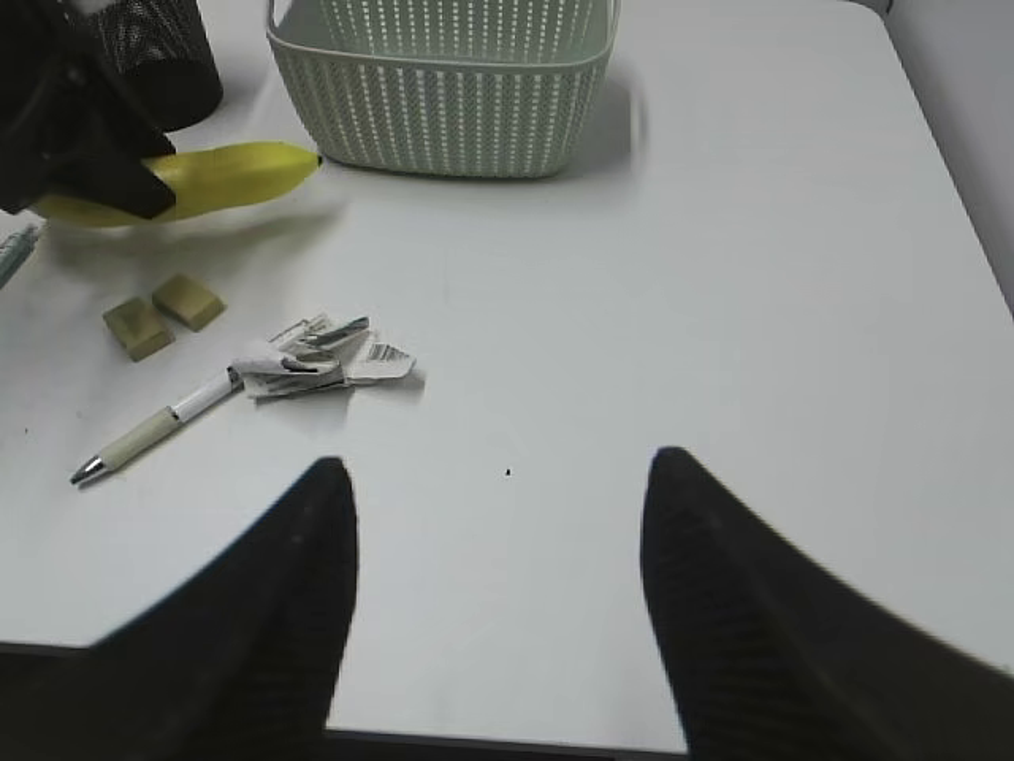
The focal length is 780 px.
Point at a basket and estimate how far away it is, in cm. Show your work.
Position in the image: (455, 87)
Edges: (287, 88), (598, 88)
Span in the image = 598 − 287 = 311 px
Actual span ≈ 18.6 cm
Depth = focal length × actual span ÷ span in the image = 780 × 18.6 ÷ 311 = 46.6 cm
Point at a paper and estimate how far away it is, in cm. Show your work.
Position in the image: (319, 355)
Edges: (232, 366), (384, 343)
Span in the image = √((384 − 232)² + (366 − 343)²) = 154 px
Actual span ≈ 7.8 cm
Depth = focal length × actual span ÷ span in the image = 780 × 7.8 ÷ 154 = 39.5 cm
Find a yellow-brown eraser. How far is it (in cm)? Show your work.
Position in the image: (181, 297)
Edges: (163, 284), (213, 318)
Span in the image = √((213 − 163)² + (318 − 284)²) = 60 px
Actual span ≈ 3.5 cm
Depth = focal length × actual span ÷ span in the image = 780 × 3.5 ÷ 60 = 45.5 cm
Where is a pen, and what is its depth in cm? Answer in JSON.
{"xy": [167, 420], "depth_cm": 38.7}
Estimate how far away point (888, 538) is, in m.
0.36
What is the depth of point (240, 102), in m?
0.56
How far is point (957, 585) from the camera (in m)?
0.35
